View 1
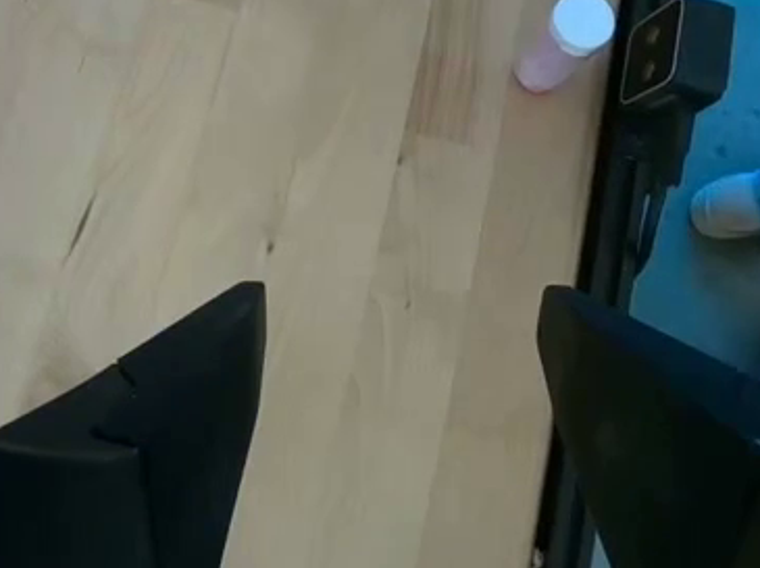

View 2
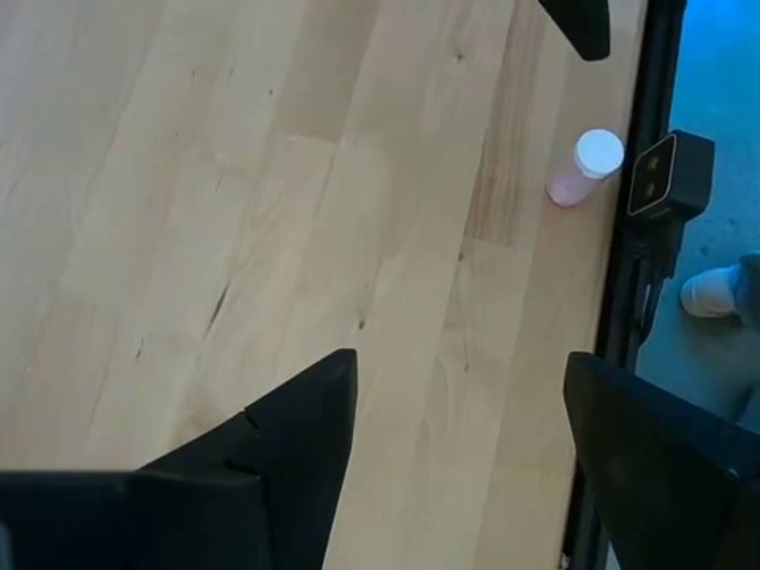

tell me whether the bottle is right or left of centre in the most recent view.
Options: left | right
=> right
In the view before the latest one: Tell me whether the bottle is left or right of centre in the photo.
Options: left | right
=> right
